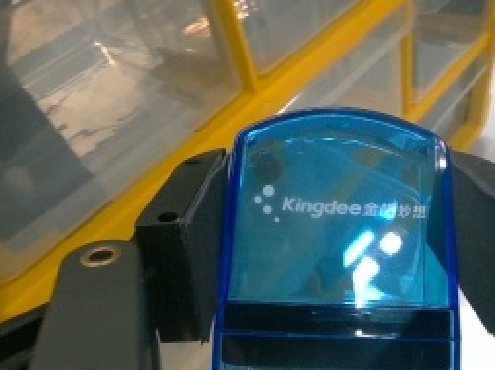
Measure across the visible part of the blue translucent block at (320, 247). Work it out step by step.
True span ≈ 5.2 cm
Endpoints: (225, 245), (453, 250)
Apparent span = √((453 - 225)² + (250 - 245)²) = 228 px
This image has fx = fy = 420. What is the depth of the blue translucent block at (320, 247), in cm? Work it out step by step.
Depth = focal length × true span / apparent span = 420 × 5.2 / 228 = 9.6 cm
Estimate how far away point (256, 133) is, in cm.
10.4
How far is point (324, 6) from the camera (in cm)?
18.8
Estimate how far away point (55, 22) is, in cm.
11.5
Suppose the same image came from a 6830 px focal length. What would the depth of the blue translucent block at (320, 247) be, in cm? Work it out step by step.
Depth = focal length × true span / apparent span = 6830 × 5.2 / 228 = 155.8 cm
